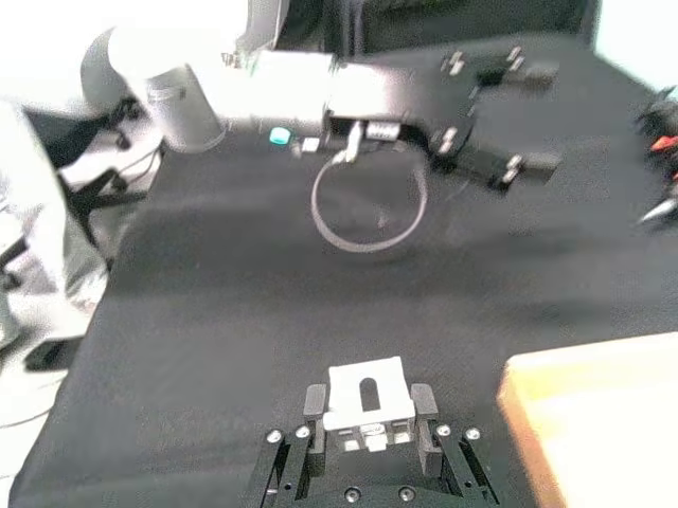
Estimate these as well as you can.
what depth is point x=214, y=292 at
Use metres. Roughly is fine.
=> 0.33 metres.
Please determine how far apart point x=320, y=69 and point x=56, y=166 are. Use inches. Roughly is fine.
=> 45 inches.
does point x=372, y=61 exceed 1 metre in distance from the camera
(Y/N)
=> N.
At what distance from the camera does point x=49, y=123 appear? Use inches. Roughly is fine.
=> 46 inches.
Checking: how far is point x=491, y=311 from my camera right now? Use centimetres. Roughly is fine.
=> 29 centimetres.
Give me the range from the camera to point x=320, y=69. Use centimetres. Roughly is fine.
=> 27 centimetres.
